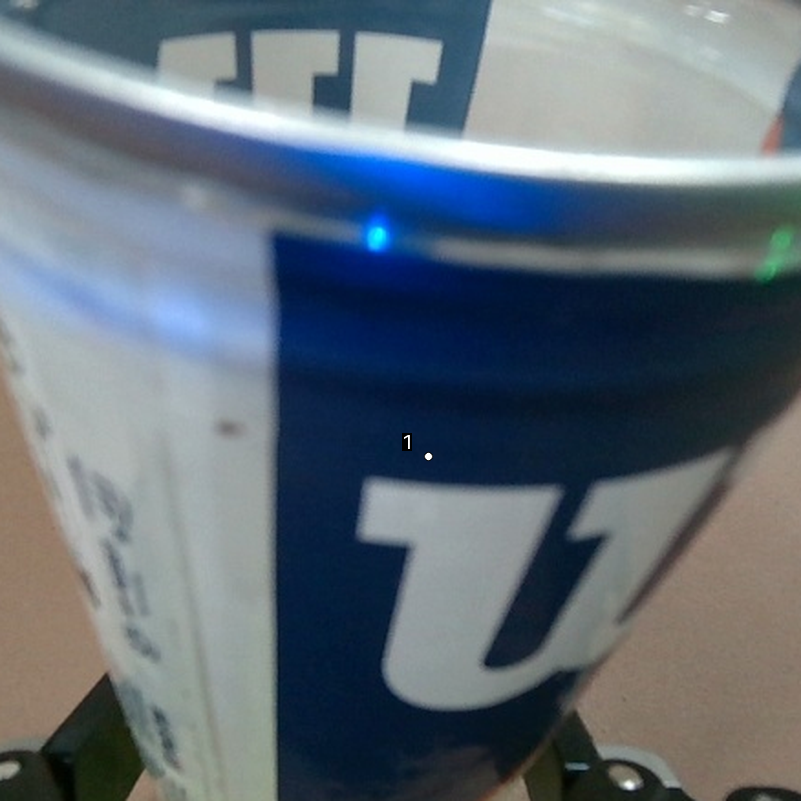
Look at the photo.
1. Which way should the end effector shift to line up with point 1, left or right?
right
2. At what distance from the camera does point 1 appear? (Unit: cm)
5.1
